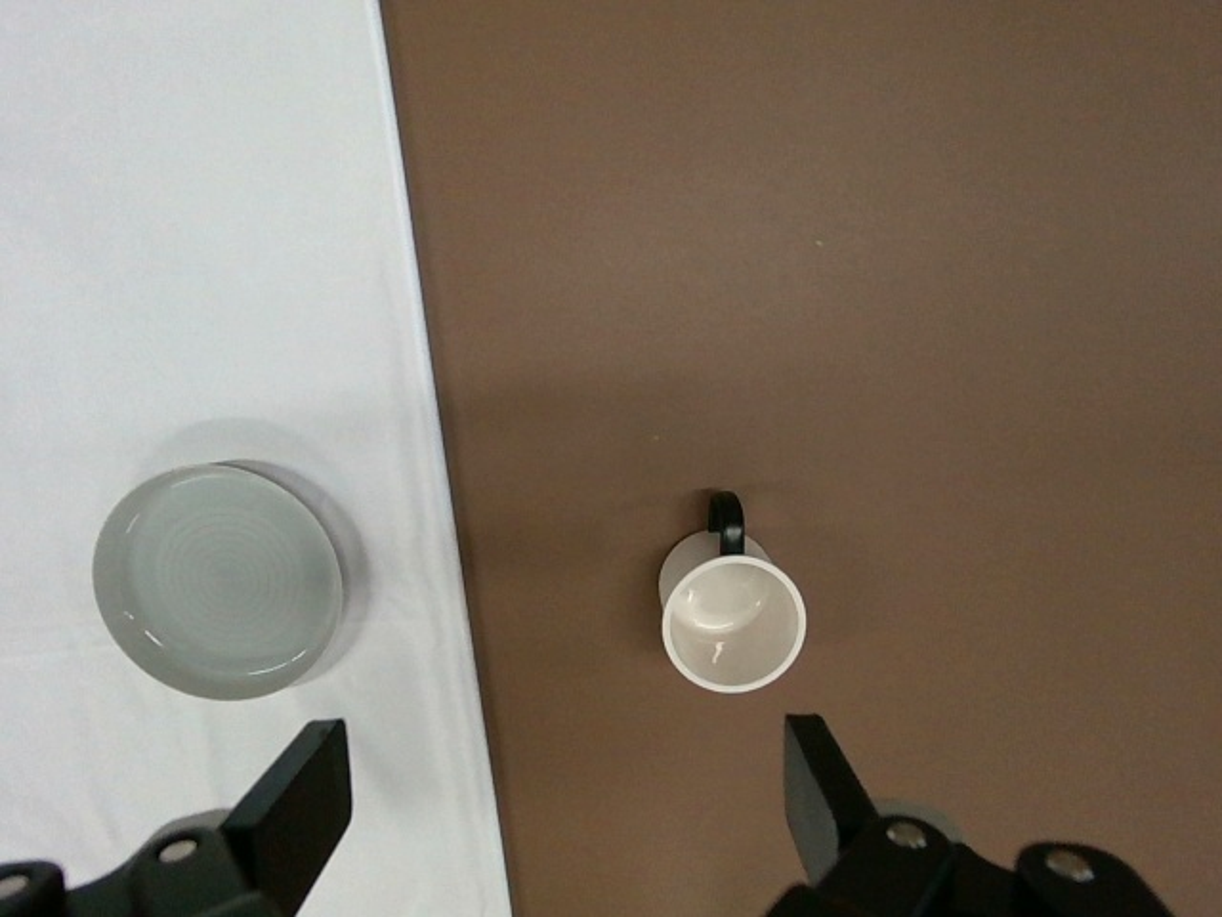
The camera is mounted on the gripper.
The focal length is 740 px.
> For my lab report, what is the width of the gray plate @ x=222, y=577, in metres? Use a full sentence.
For the gray plate @ x=222, y=577, the width is 0.186 metres.
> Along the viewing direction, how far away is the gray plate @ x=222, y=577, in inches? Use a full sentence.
The camera is separated from the gray plate @ x=222, y=577 by 21.8 inches.
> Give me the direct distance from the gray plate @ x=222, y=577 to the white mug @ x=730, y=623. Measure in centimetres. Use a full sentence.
In the real scene, the gray plate @ x=222, y=577 and the white mug @ x=730, y=623 are separated by 38.5 centimetres, point to point.
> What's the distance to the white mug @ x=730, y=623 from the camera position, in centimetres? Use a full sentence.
Seen from the camera, the white mug @ x=730, y=623 lies at a depth of 56.0 centimetres.
